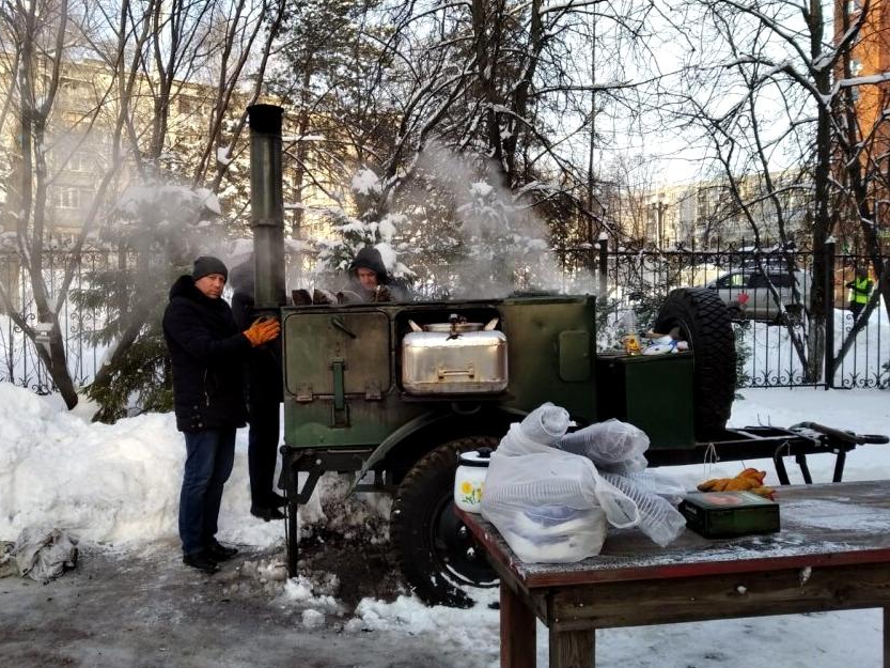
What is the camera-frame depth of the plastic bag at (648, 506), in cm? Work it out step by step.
Edges: (615, 473), (665, 546)
True size across the view ≈ 23.2 cm
Apparent size = √((665 - 615)² + (546 - 473)²) = 88 px
Focal length ≈ 770 px
Depth = focal length × true size / apparent size = 770 × 23.2 / 88 = 203.0 cm
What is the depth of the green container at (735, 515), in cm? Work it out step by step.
Edges: (680, 512), (780, 513)
True size across the view ≈ 27.9 cm
Apparent size = √((780 - 680)² + (513 - 512)²) = 100 px
Depth = focal length × true size / apparent size = 770 × 27.9 / 100 = 214.8 cm
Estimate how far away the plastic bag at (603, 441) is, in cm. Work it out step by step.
Edges: (559, 441), (649, 446)
True size across the view ≈ 25.8 cm
Apparent size = √((649 - 559)² + (446 - 441)²) = 90 px
Depth = focal length × true size / apparent size = 770 × 25.8 / 90 = 220.7 cm
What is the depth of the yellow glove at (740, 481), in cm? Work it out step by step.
Edges: (698, 485), (774, 493)
True size across the view ≈ 25.5 cm
Apparent size = √((774 - 698)² + (493 - 485)²) = 76 px
Depth = focal length × true size / apparent size = 770 × 25.5 / 76 = 258.4 cm
